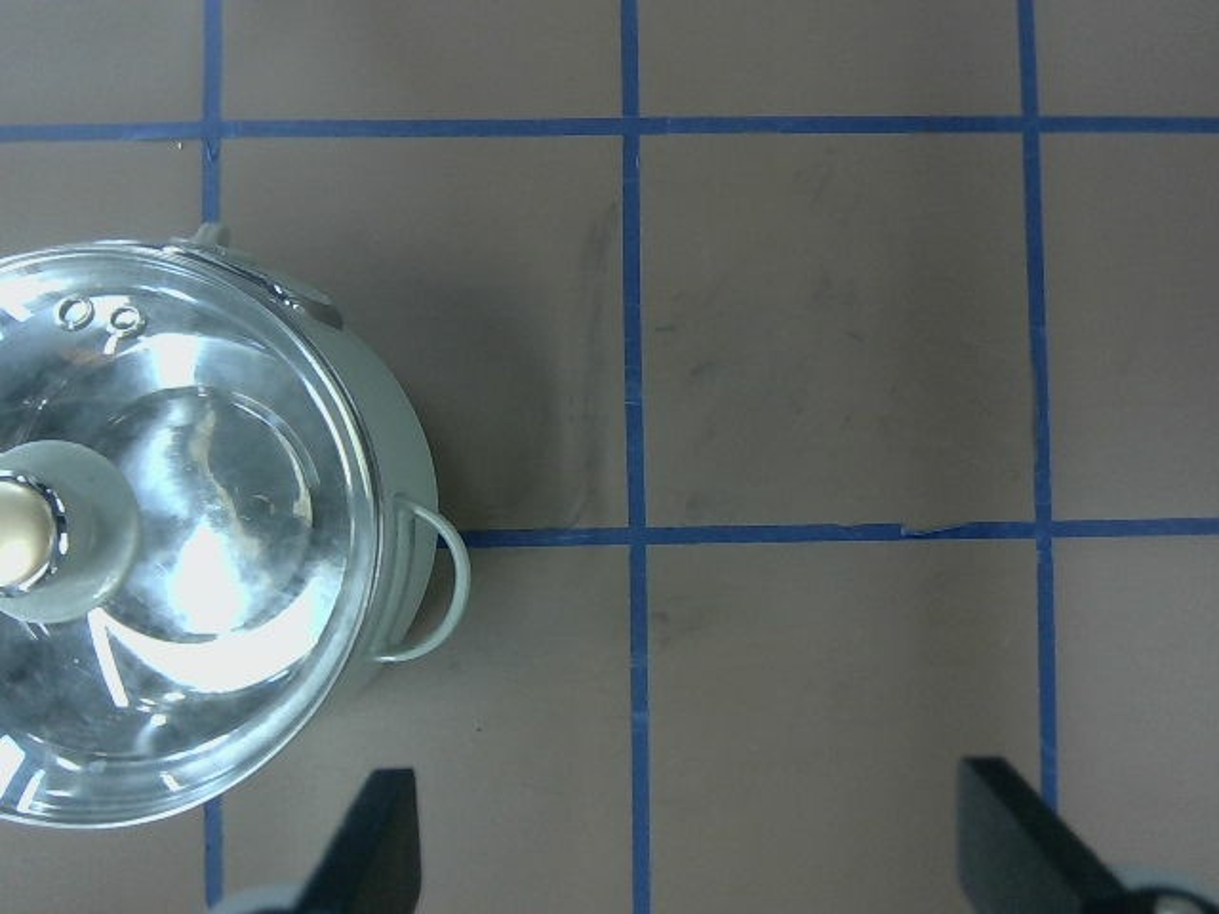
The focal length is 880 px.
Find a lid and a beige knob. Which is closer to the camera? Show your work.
Lid: at (187, 505), depth ≈ 44.2 cm
Beige knob: at (27, 522), depth ≈ 30.6 cm
Compare the depths: 30.6 < 44.2
Closer to the camera: beige knob
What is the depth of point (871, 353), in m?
0.508
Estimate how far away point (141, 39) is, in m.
0.501
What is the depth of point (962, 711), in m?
0.507
